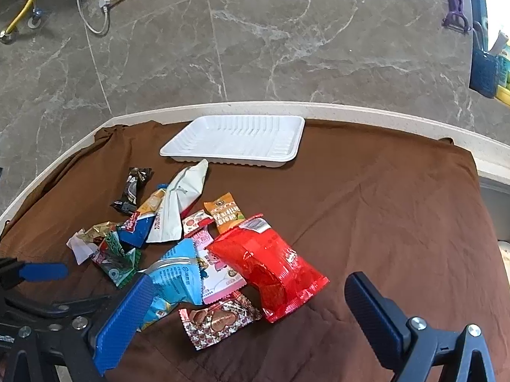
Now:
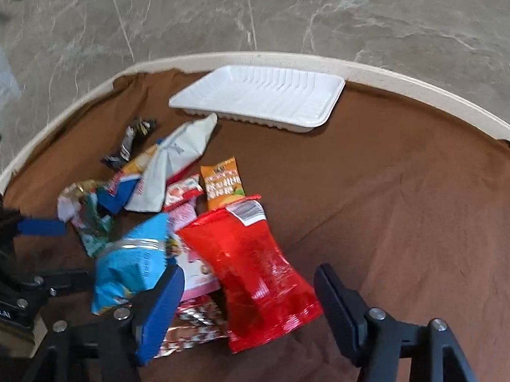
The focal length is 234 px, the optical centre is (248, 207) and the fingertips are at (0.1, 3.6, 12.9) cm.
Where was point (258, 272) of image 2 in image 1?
[278, 260]
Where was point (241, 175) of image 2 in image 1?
[238, 205]
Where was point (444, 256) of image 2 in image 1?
[404, 234]
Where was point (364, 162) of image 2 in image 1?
[329, 181]
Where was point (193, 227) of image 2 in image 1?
[219, 242]
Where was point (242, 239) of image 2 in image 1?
[260, 241]
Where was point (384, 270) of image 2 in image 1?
[360, 253]
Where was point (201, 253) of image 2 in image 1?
[229, 259]
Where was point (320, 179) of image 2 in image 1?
[298, 199]
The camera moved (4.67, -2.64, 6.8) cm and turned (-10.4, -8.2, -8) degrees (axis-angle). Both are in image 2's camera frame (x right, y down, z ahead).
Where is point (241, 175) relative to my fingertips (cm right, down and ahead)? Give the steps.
Match in image 1: (238, 205)
Lens distortion: small
With the camera's turn undone = (238, 205) rotated by (10.4, 8.2, 8) degrees = (275, 163)
Shift in x = 275 - 241 = 34 px
Pixels from centre = 275 - 248 = 27 px
Depth = (focal length * move right - pixels from centre * move ahead) / shift = (234 * 4.67 - 27 * 6.8) / 34 = (1092.78 - 183.6) / 34 = 909.18 / 34 = 26.7 cm
Right of the camera = (x - centre x) * depth / focal length = (241 - 248) * 26.7 / 234 = -0.8 cm
Down from the camera = (y - centre y) * depth / focal length = (175 - 207) * 26.7 / 234 = -3.7 cm
From the fingertips = (right, down, depth) - fingertips = (-0.8, -3.7, 26.7) - (0.1, 3.6, 12.9) = (-0.9, -7.3, 13.8) cm
Between the fingers? no
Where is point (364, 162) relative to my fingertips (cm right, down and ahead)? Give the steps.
Match in image 1: (329, 181)
Lens distortion: too large to triangulate
Estimated depth: about 26.2 cm
Right of the camera: about 14.4 cm
Down from the camera: about -5.6 cm
From the fingertips = (right, down, depth) - fingertips = (14.4, -5.6, 26.2) - (0.1, 3.6, 12.9) = (14.3, -9.2, 13.3) cm
Between the fingers? no
